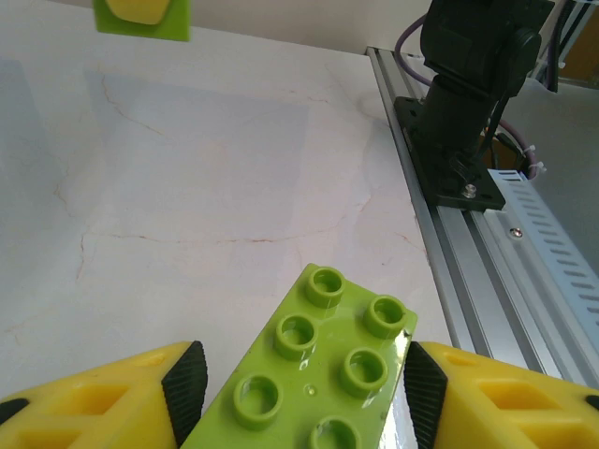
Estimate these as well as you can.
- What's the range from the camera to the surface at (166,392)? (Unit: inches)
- 2.7 inches
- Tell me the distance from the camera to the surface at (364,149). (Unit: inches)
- 14.2 inches
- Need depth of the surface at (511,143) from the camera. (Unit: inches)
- 15.9 inches
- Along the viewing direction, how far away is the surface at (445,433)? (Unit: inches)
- 2.8 inches
